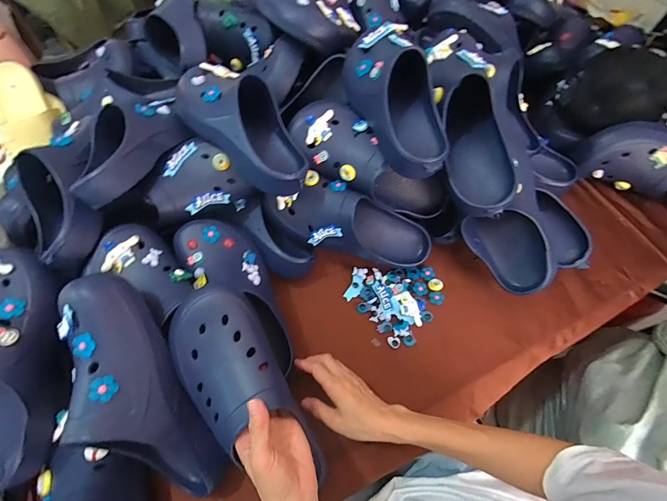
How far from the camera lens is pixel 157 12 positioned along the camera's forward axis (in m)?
0.594

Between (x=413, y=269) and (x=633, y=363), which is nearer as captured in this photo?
(x=413, y=269)

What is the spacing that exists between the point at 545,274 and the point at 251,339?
445 millimetres

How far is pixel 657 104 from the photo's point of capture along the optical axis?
717mm

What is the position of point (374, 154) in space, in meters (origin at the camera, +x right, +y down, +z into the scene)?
(0.061, -0.143, 0.491)

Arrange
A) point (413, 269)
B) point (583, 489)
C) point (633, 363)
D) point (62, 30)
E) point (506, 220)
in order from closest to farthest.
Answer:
1. point (583, 489)
2. point (506, 220)
3. point (413, 269)
4. point (633, 363)
5. point (62, 30)

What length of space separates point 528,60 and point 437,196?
0.530 metres

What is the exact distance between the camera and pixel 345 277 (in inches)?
23.68

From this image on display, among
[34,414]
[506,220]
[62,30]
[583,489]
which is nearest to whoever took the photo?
[583,489]

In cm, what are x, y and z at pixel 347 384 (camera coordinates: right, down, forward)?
(1.9, 17.9, 43.8)

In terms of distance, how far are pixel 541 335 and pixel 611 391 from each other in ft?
1.017

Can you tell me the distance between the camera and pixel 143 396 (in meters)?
0.366

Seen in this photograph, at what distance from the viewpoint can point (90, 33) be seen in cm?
199.0

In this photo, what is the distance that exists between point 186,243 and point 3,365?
239 millimetres

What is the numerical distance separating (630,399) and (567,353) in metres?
0.189

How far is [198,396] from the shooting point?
0.386 meters

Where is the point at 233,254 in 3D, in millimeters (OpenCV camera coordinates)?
(-153, 6, 502)

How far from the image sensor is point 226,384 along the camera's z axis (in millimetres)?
379

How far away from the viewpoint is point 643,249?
0.609 m

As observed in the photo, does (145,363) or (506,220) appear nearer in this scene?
(145,363)

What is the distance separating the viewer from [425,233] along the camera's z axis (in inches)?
22.96

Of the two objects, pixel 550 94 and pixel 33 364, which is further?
pixel 550 94

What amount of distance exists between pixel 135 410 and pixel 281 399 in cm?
15.9
